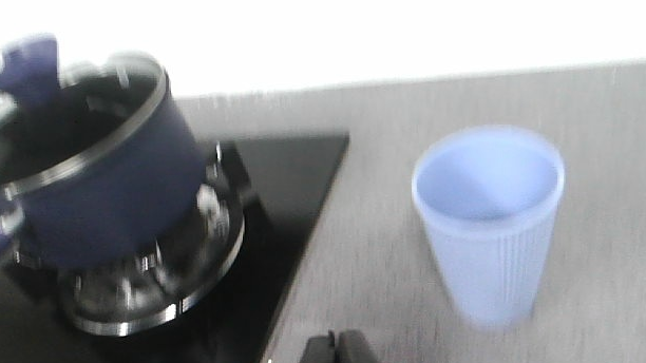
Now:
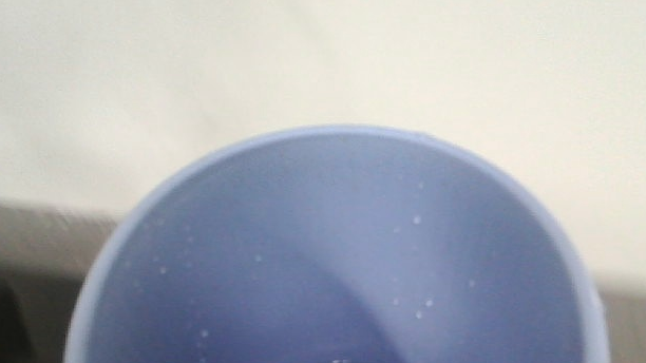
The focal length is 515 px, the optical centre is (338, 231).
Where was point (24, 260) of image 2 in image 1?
[214, 134]
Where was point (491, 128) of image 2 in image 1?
out of view
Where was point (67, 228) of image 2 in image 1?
[230, 106]
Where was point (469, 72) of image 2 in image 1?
out of view
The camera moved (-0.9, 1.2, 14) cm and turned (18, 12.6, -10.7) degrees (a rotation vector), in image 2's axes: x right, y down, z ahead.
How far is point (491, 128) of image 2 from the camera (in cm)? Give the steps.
Same point in image 1: out of view, so can't triangulate
Depth ~ 39.2 cm
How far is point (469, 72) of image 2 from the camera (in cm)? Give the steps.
Same point in image 1: out of view, so can't triangulate
Depth ~ 37.7 cm
